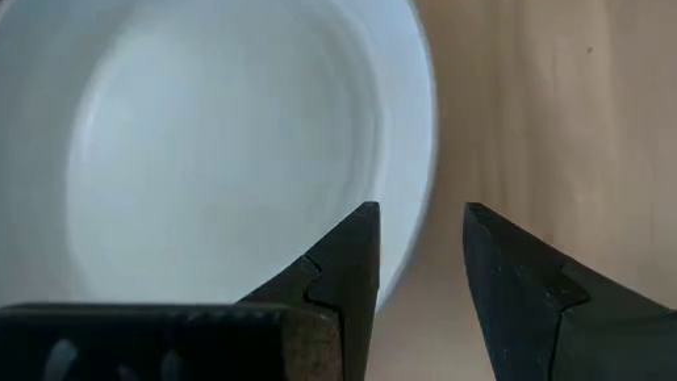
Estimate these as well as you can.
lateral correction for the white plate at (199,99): left
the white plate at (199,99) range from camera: 17.4 cm
